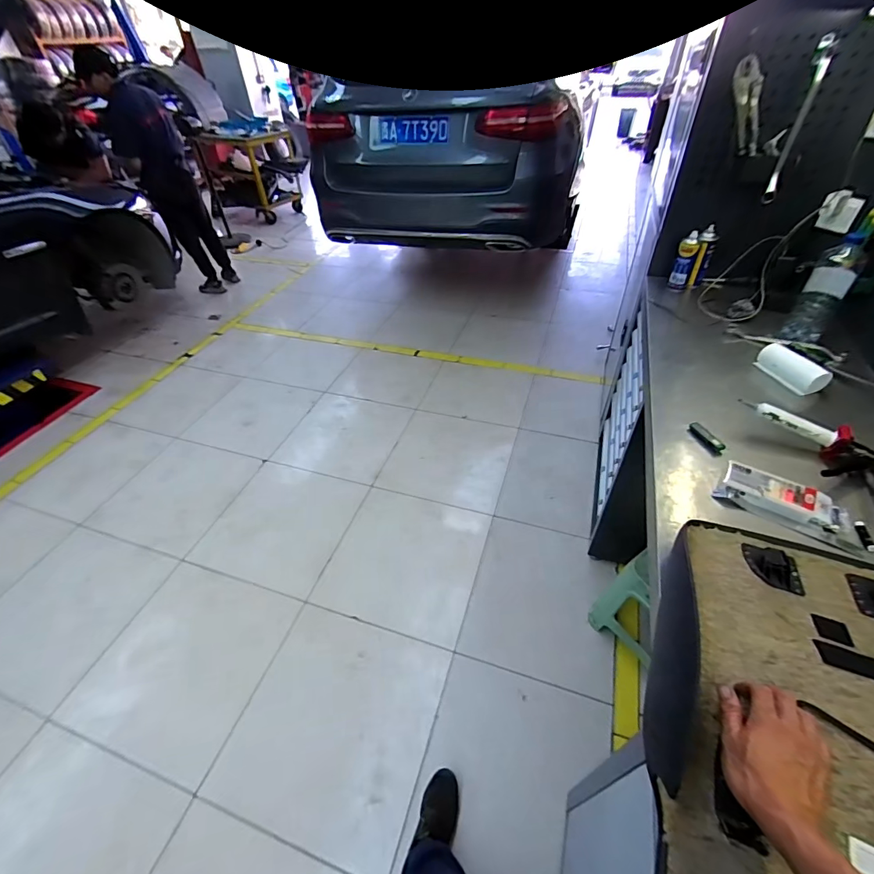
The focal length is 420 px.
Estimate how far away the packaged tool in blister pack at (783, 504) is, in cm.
83.2
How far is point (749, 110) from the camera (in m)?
1.09
